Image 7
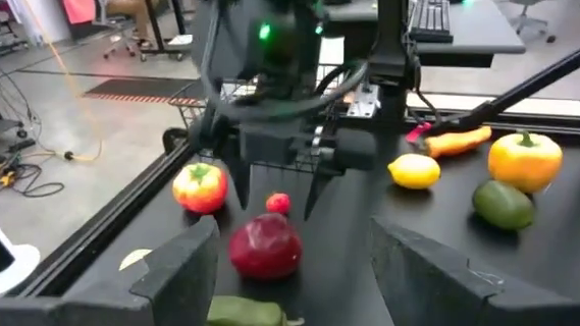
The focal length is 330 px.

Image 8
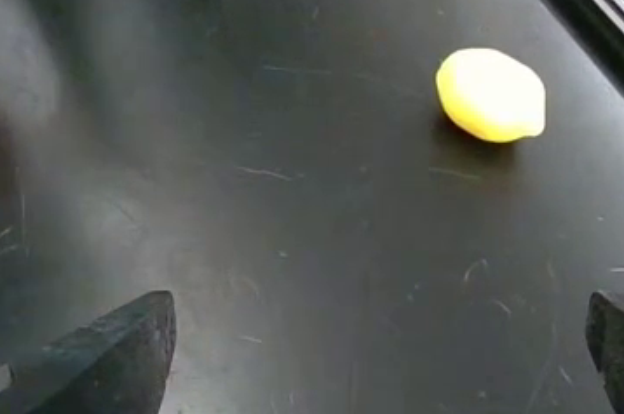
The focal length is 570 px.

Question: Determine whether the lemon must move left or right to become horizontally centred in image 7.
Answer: left

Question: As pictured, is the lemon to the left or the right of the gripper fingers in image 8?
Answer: right

